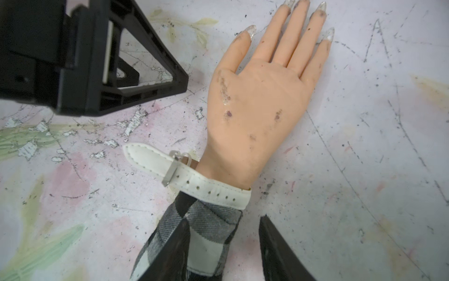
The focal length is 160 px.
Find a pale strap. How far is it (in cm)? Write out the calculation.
Pixel: (212, 191)
Edges: (123, 150), (246, 205)
Size in the image = sqrt((246 - 123)**2 + (205 - 150)**2) = 135 px
Real size ~ 8.8 cm
Depth = focal length * real size / size in the image = 160 * 8.8 / 135 = 10.4 cm
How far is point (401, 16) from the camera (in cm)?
16.3
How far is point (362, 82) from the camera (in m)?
0.156
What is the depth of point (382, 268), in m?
0.126
